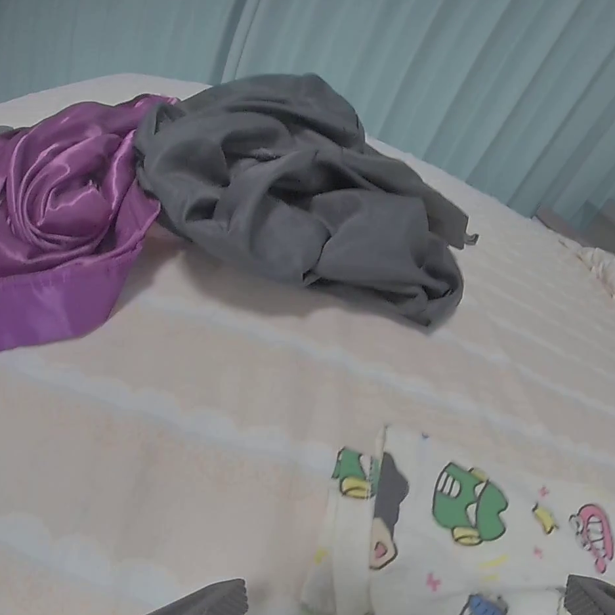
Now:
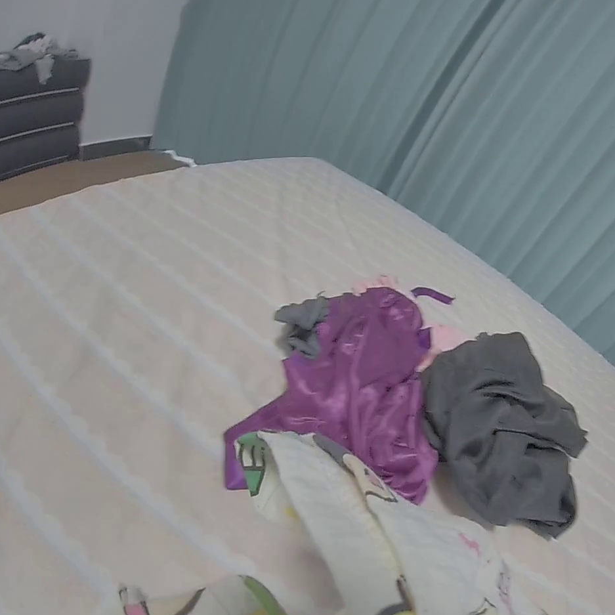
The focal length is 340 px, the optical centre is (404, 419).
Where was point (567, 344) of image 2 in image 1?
[446, 183]
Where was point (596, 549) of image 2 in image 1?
[522, 353]
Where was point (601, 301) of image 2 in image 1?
[485, 152]
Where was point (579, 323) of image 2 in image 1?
[467, 178]
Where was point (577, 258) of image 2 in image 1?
[447, 109]
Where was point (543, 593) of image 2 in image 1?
[427, 406]
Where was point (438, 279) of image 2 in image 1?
hidden
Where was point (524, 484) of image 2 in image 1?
[336, 228]
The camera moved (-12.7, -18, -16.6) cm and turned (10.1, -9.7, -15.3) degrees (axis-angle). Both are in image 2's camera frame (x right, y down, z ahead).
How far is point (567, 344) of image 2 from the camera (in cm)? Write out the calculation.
Same point in image 1: (446, 183)
Lens distortion: too large to triangulate
Depth ≈ 102.1 cm
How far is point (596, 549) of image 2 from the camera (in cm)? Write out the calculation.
Same point in image 1: (522, 353)
Lens distortion: too large to triangulate
Depth ≈ 48.4 cm
